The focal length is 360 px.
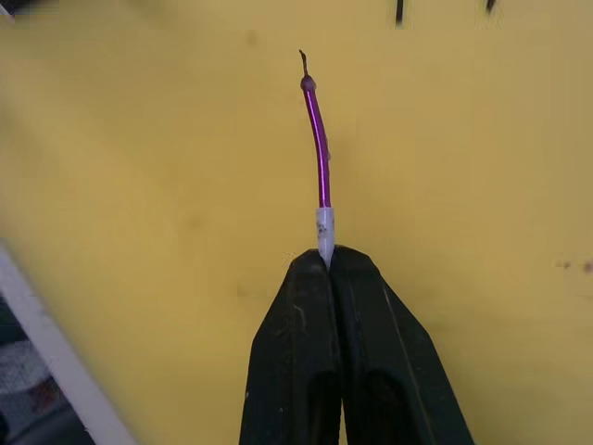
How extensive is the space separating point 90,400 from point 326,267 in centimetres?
9.7

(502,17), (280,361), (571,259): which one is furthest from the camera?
(502,17)

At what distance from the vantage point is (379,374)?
6.0cm

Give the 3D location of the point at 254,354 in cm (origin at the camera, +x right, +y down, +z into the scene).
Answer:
(-0.7, 2.3, 6.4)

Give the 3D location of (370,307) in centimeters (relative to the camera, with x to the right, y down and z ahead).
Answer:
(1.5, 1.6, 7.1)

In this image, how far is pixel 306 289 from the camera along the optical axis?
75mm

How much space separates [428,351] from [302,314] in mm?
24

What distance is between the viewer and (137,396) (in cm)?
11.9

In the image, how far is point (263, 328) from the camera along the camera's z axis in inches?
2.70

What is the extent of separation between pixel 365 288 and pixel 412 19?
0.137 meters

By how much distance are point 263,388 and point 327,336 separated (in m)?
0.014

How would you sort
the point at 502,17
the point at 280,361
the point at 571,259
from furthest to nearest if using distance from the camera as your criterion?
the point at 502,17
the point at 571,259
the point at 280,361

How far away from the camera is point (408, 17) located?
0.518ft

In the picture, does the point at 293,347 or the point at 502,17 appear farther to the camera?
the point at 502,17

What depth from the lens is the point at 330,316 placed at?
6.9 centimetres

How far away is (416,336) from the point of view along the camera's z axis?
0.067 m

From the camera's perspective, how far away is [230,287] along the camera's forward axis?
0.414 ft

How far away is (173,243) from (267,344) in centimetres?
7.8

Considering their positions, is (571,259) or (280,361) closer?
(280,361)

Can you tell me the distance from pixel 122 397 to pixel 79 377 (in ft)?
0.057

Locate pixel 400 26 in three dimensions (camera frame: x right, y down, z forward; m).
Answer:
(0.046, -0.086, 0.156)

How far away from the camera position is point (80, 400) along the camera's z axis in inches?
4.76

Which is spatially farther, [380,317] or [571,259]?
[571,259]
